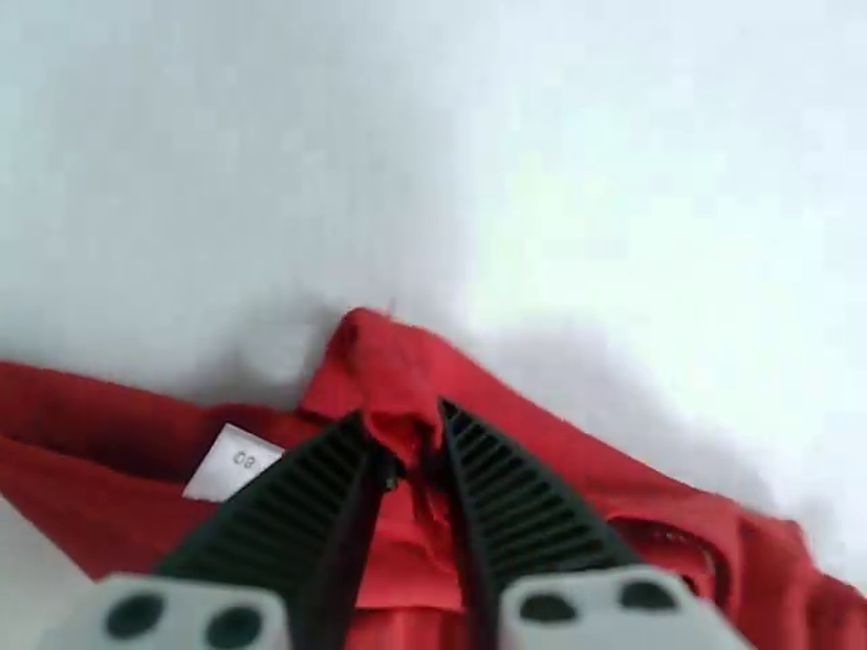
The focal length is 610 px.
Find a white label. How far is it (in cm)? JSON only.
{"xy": [235, 461], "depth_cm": 13.5}
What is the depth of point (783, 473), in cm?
16.7
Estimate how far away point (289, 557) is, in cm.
8.6
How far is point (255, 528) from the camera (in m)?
0.091
